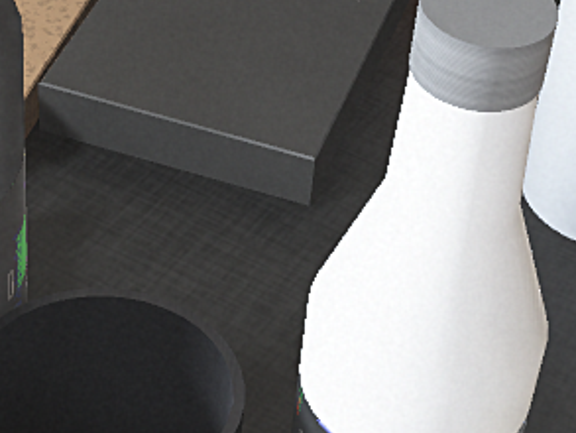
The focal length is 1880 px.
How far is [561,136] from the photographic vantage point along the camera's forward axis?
0.681 meters

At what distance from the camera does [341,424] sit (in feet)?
1.508

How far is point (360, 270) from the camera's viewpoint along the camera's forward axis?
442 millimetres

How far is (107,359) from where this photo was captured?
1.679 ft

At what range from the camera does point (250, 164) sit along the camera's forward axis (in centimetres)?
69.7

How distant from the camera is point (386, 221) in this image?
1.428 ft
